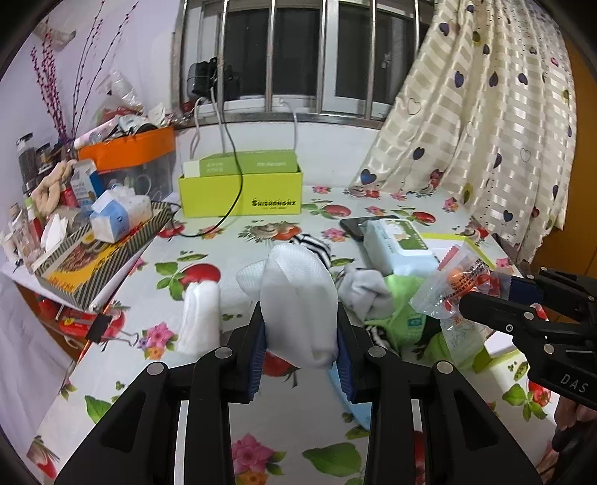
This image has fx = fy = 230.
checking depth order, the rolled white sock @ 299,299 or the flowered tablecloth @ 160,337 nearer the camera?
rolled white sock
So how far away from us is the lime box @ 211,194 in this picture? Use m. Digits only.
0.461
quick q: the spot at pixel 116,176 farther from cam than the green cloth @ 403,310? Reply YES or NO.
YES
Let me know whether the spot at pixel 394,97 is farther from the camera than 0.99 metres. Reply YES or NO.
NO
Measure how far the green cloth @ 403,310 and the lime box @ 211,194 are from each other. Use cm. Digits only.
42.4
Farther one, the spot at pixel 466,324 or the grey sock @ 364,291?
grey sock @ 364,291
